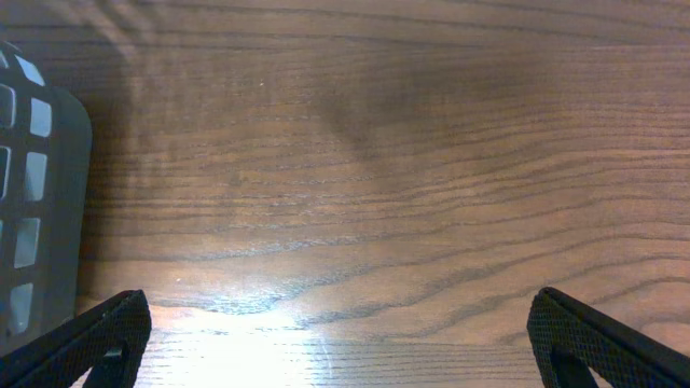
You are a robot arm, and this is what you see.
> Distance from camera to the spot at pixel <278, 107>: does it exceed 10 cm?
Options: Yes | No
Yes
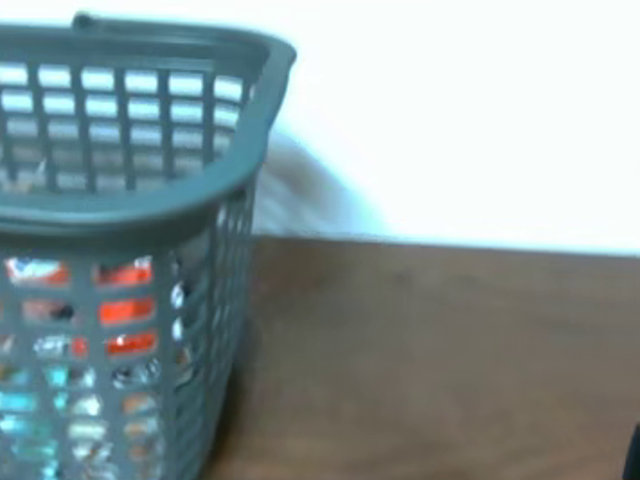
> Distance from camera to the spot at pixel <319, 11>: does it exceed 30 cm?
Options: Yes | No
Yes
